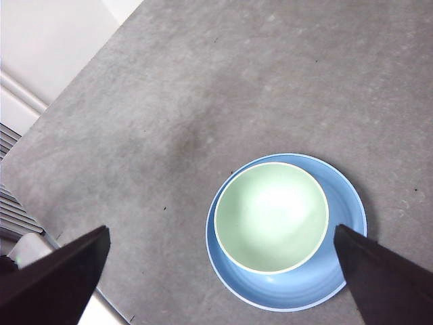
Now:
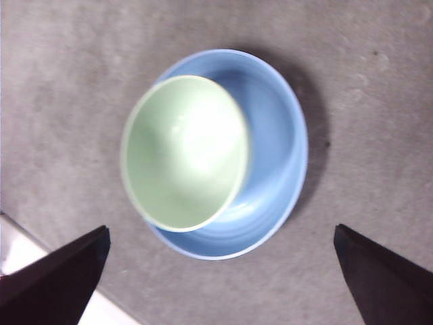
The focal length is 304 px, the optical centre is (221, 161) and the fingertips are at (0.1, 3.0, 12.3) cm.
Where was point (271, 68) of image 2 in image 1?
[344, 177]
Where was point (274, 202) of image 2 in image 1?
[329, 277]
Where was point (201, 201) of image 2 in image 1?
[267, 258]
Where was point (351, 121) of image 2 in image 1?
[395, 230]
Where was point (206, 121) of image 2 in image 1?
[280, 199]
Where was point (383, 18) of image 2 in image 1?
[422, 170]
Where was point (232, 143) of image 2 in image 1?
[303, 219]
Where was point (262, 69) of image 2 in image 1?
[336, 176]
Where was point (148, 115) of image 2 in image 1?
[240, 182]
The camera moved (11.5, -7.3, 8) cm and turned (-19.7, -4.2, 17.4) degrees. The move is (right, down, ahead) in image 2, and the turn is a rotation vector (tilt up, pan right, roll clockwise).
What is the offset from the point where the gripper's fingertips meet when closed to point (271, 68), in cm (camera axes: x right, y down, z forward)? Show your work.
In image 1: (344, 177)
Lens distortion: small
Without the rotation = (344, 177) rotated by (19.7, 4.2, -17.4) degrees = (362, 24)
Disparity in x = 362 − 271 = 91 px
Pixels from centre = 362 − 221 = 141 px
Depth = (focal length × move right − pixels from centre × move ahead) / disparity = (304 × 11.5 − 141 × 8) / 91 = (3496 − 1128) / 91 = 2368 / 91 = 26.0 cm
Right of the camera = (x − centre x) × depth / focal length = (271 − 221) × 26.0 / 304 = 4.3 cm
Down from the camera = (y − centre y) × depth / focal length = (68 − 161) × 26.0 / 304 = -8.0 cm
From the fingertips = (right, down, depth) − fingertips = (4.3, -8.0, 26.0) − (0.1, 3.0, 12.3) = (4.2, -11.0, 13.7) cm
Between the fingers? no
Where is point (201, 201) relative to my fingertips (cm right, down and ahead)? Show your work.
In image 1: (267, 258)
Lens distortion: small
Without the rotation = (267, 258) rotated by (19.7, 4.2, -17.4) degrees = (299, 132)
Disparity in x = 299 − 201 = 98 px
Pixels from centre = 299 − 221 = 78 px
Depth = (focal length × move right − pixels from centre × move ahead) / disparity = (304 × 11.5 − 78 × 8) / 98 = (3496 − 624) / 98 = 2872 / 98 = 29.3 cm
Right of the camera = (x − centre x) × depth / focal length = (201 − 221) × 29.3 / 304 = -1.9 cm
Down from the camera = (y − centre y) × depth / focal length = (201 − 161) × 29.3 / 304 = 3.9 cm
From the fingertips = (right, down, depth) − fingertips = (-1.9, 3.9, 29.3) − (0.1, 3.0, 12.3) = (-2.0, 0.9, 17.0) cm
Between the fingers? no
